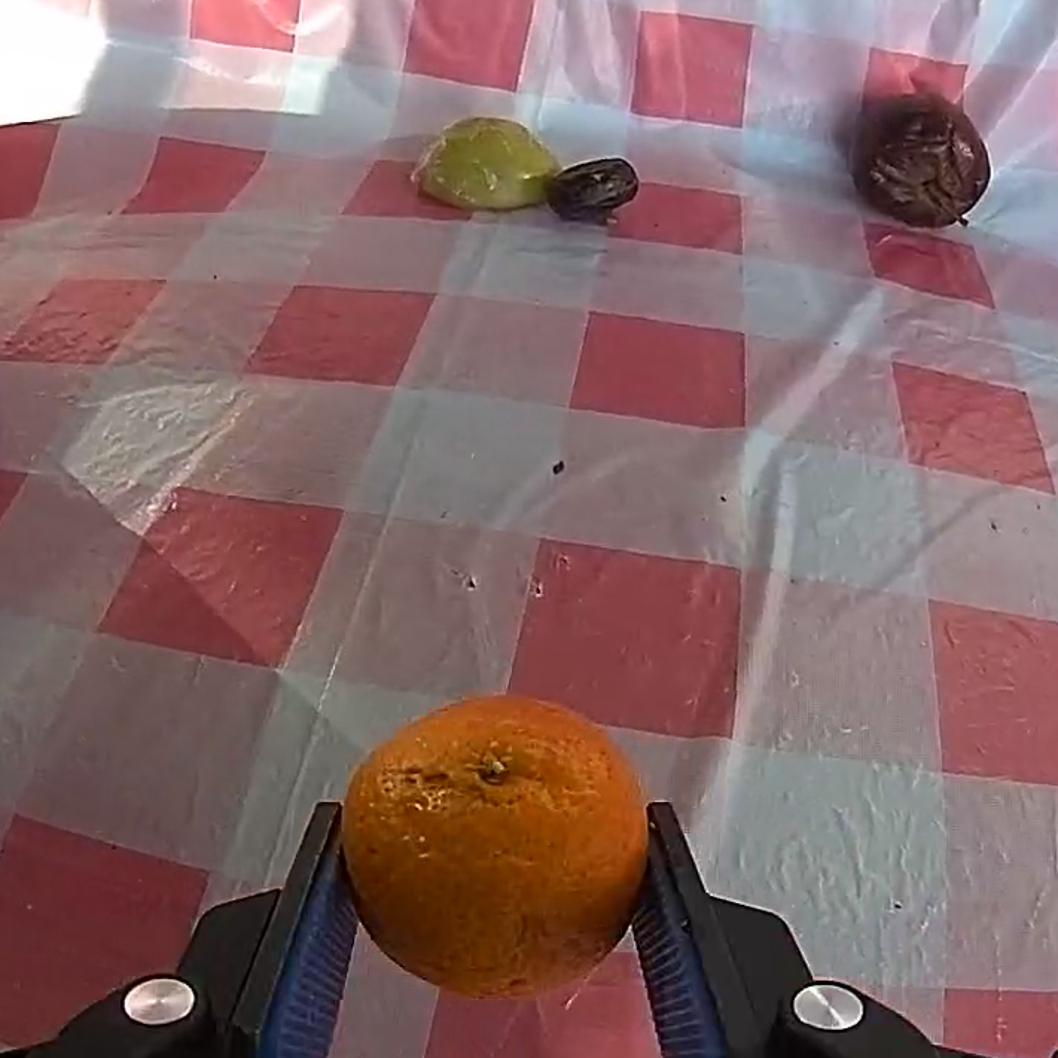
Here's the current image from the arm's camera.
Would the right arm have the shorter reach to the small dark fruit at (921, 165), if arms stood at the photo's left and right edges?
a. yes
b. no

a

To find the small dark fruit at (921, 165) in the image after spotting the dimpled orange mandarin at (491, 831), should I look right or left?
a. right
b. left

a

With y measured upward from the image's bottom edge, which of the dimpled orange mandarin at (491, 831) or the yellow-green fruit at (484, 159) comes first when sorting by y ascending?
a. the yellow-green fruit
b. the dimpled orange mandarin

b

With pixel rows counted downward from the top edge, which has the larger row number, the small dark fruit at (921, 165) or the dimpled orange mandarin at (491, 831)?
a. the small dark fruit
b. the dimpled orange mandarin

b

